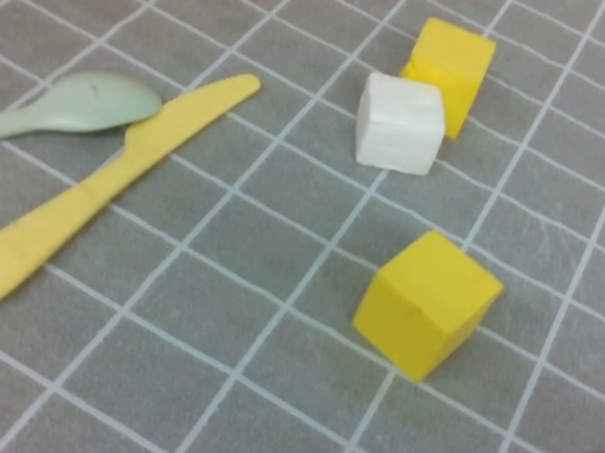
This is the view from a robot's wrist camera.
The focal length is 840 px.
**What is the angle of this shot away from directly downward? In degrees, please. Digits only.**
42

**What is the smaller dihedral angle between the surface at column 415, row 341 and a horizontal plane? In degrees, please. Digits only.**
89

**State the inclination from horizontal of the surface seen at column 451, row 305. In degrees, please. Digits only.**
2

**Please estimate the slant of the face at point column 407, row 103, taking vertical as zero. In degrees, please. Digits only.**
87

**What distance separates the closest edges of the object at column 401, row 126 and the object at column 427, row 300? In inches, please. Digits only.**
2.6

